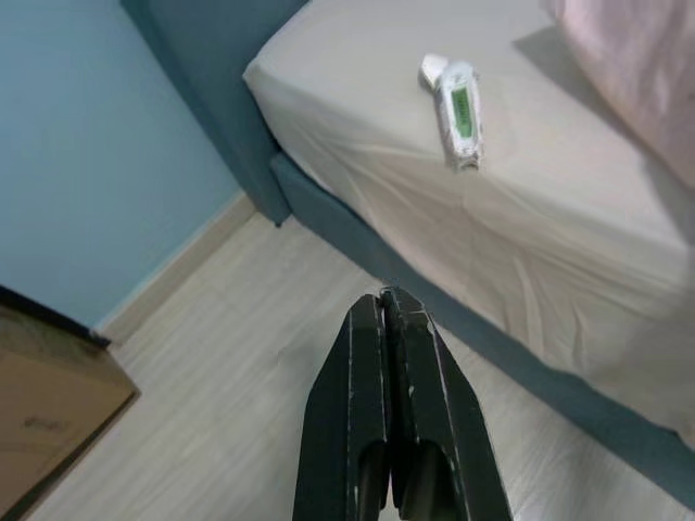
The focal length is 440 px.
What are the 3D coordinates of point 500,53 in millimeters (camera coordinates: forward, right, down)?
(503, 169, -234)

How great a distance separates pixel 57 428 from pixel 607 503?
2.987ft

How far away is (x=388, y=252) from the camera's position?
0.734 m

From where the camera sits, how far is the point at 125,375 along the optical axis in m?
0.916

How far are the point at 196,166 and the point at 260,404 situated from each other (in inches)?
18.41

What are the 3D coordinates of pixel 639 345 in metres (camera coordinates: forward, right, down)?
(0.417, 0.270, 0.080)

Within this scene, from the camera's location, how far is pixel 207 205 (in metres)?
0.926

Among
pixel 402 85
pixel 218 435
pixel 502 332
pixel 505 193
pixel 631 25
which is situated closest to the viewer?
pixel 631 25

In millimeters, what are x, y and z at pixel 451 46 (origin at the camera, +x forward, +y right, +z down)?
(537, 122, -259)

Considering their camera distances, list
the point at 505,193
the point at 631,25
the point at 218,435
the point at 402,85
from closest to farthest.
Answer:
the point at 631,25 → the point at 505,193 → the point at 402,85 → the point at 218,435

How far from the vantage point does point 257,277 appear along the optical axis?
0.964m

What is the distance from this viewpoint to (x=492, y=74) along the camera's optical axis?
0.490 m

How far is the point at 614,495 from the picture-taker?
0.665 meters

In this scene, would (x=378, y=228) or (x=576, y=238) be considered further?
(x=378, y=228)

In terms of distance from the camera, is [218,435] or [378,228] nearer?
[378,228]

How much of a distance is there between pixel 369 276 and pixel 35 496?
0.744 m

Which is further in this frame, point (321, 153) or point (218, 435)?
point (218, 435)

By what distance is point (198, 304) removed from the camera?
0.961 meters

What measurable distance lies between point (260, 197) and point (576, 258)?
2.047 ft

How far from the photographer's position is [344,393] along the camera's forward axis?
7.2cm

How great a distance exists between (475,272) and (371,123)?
21.7 cm

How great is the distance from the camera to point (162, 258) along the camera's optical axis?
3.032 ft

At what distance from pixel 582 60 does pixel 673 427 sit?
38.2cm
